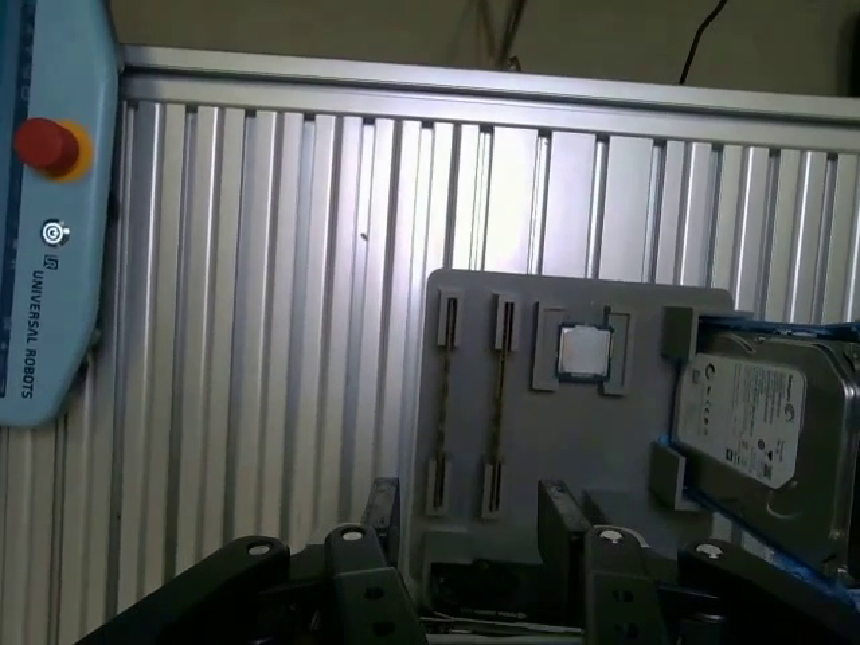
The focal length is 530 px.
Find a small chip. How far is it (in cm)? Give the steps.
Location: (581, 352)
Endpoints: (581, 378), (586, 326)
Apparent size = √((586 - 581)² + (378 - 326)²) = 52 px
True size ≈ 3.4 cm
Distance from the camera = focal length · true size / apparent size = 530 · 3.4 / 52 = 34.7 cm
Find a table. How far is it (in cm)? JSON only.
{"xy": [270, 337], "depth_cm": 36.1}
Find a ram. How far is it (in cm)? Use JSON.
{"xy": [500, 405], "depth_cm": 35.2}
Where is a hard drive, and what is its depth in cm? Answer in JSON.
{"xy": [753, 418], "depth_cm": 27.2}
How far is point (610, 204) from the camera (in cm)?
35.8
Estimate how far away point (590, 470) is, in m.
0.359
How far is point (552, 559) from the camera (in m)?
0.123
